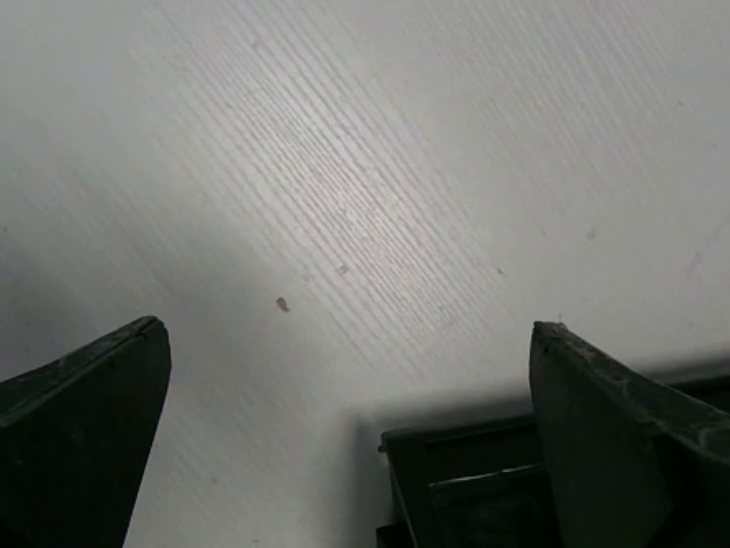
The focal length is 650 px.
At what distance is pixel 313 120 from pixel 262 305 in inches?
3.16

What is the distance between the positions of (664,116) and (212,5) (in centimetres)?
22.1

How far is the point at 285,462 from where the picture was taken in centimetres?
28.3

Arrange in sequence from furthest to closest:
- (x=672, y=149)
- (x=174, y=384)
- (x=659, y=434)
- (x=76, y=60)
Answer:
1. (x=672, y=149)
2. (x=174, y=384)
3. (x=76, y=60)
4. (x=659, y=434)

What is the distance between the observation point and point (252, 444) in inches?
10.95

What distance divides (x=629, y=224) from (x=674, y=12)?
0.107m

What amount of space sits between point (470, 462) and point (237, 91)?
0.177 m

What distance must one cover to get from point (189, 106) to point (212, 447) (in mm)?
140

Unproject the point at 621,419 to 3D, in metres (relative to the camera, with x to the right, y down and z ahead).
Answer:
(0.037, 0.021, 0.094)

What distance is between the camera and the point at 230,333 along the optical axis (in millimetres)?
271

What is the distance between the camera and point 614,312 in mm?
323

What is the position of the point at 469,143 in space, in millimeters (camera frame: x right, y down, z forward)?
(47, -59, 291)

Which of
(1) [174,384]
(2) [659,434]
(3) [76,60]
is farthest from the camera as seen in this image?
(1) [174,384]

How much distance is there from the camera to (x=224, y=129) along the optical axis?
0.261m

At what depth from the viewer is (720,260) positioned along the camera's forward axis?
1.110ft

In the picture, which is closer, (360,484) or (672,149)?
(360,484)

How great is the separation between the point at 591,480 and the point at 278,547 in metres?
0.213

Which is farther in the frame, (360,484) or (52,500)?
(360,484)

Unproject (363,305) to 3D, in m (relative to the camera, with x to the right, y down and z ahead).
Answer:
(-0.001, 0.014, 0.285)

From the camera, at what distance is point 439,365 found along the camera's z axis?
29.9 cm

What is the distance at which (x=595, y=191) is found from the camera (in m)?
0.312

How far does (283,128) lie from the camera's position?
26.7 cm

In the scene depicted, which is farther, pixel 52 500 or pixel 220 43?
pixel 220 43
